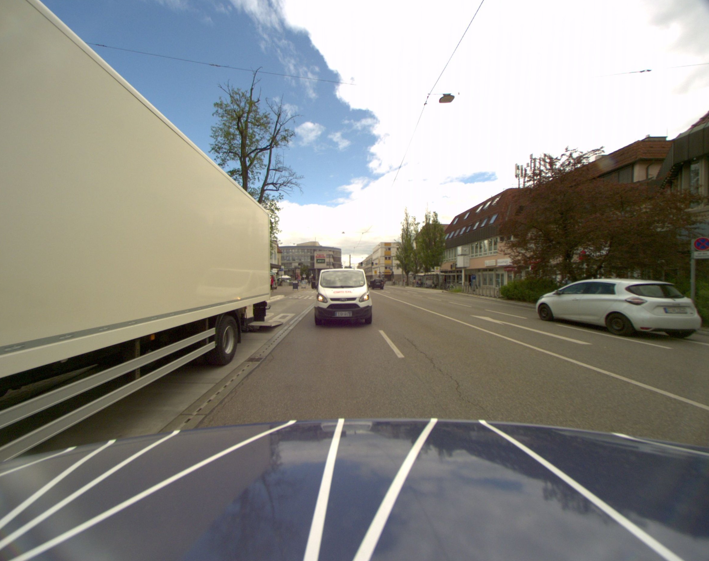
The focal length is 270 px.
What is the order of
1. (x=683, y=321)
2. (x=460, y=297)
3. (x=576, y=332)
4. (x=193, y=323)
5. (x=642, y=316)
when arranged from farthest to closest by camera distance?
(x=460, y=297)
(x=576, y=332)
(x=642, y=316)
(x=683, y=321)
(x=193, y=323)

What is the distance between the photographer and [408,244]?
56.2m

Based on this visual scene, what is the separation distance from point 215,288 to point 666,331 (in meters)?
9.67

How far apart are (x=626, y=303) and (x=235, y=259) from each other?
964cm

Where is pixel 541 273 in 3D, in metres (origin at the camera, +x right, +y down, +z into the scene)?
(12.69, -0.45, 19.47)

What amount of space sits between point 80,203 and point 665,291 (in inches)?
418

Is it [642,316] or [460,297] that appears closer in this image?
[642,316]

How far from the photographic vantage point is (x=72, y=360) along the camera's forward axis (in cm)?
197

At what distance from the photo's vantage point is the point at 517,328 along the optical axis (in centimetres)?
921

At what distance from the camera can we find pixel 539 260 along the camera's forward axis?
61.2 ft

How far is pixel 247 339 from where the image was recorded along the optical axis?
756 cm

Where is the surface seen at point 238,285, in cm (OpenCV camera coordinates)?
(-236, 11, 543)

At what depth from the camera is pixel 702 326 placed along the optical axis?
6109 millimetres

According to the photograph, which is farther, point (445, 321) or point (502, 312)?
point (502, 312)

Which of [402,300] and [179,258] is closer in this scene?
[179,258]

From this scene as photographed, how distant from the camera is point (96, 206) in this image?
224 centimetres

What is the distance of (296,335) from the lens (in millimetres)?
8239

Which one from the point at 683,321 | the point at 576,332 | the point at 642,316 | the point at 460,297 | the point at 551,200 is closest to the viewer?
the point at 683,321

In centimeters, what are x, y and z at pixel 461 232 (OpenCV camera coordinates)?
(1796, -818, 4800)

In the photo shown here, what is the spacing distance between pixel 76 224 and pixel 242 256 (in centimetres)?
361

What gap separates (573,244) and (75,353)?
725 inches

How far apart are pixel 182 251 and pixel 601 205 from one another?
55.7ft

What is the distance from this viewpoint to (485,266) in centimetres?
3916
